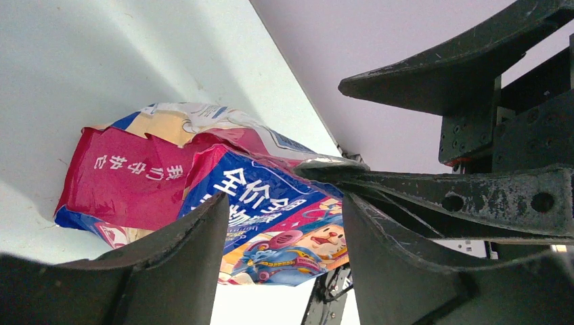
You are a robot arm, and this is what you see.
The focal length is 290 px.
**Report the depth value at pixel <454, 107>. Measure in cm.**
About 19.1cm from the camera.

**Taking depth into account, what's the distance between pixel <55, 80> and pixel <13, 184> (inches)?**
My estimate is 4.6in.

